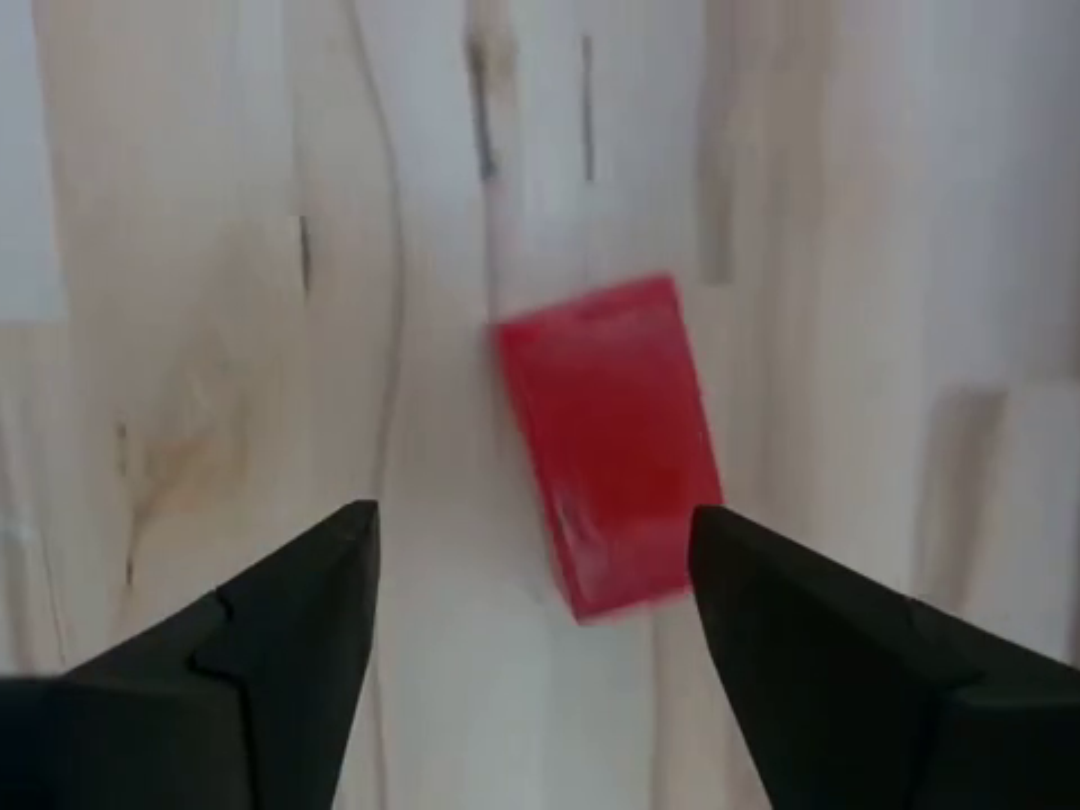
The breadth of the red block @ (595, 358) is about 3.4 cm.
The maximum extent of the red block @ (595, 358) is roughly 5.9 cm.
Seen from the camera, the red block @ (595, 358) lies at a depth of 13.6 cm.
